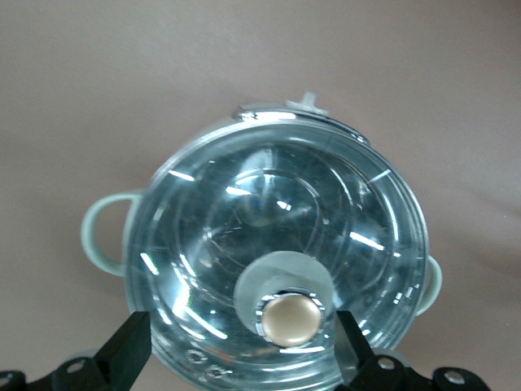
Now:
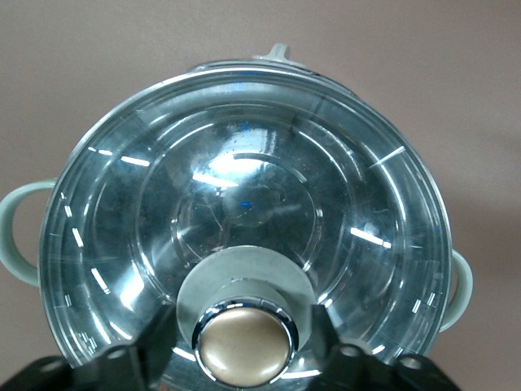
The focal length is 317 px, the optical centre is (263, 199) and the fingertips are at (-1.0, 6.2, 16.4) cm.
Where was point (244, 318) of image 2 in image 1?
[293, 302]
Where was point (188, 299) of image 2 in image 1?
[246, 288]
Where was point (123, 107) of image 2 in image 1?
[199, 145]
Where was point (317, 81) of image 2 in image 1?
[338, 131]
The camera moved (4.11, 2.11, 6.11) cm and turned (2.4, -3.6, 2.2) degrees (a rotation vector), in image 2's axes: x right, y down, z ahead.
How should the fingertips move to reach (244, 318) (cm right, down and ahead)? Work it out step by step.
Match in image 1: (293, 302)
Lens distortion: small
With the camera's turn undone = (293, 302) rotated by (-2.4, 3.6, -2.2) degrees = (318, 316)
Parallax in x = 318 - 244 = 74 px
Pixels from centre = 318 - 263 = 55 px
Depth = (focal length * move right - pixels from centre * move ahead) / parallax = (317 * 4.11 - 55 * 6.11) / 74 = (1302.87 - 336.05) / 74 = 966.82 / 74 = 13.1 cm
Right of the camera = (x - centre x) * depth / focal length = (244 - 263) * 13.1 / 317 = -0.8 cm
Down from the camera = (y - centre y) * depth / focal length = (318 - 199) * 13.1 / 317 = 4.9 cm
Offset = (right, down, depth) - fingertips = (-0.8, 4.9, 13.1) - (-1.0, 6.2, 16.4) = (0.2, -1.3, -3.3) cm
Would the fingertips close on that exact spot? maybe
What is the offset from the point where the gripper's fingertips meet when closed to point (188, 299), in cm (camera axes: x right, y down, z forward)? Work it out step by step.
Match in image 1: (246, 288)
Lens distortion: small
With the camera's turn undone = (246, 288) rotated by (-2.4, 3.6, -2.2) degrees = (270, 303)
Parallax in x = 270 - 188 = 82 px
Pixels from centre = 270 - 263 = 7 px
Depth = (focal length * move right - pixels from centre * move ahead) / parallax = (317 * 4.11 - 7 * 6.11) / 82 = (1302.87 - 42.77) / 82 = 1260.1 / 82 = 15.4 cm
Right of the camera = (x - centre x) * depth / focal length = (188 - 263) * 15.4 / 317 = -3.6 cm
Down from the camera = (y - centre y) * depth / focal length = (299 - 199) * 15.4 / 317 = 4.9 cm
Offset = (right, down, depth) - fingertips = (-3.6, 4.9, 15.4) - (-1.0, 6.2, 16.4) = (-2.6, -1.3, -1.0) cm
Would the fingertips close on that exact spot? maybe
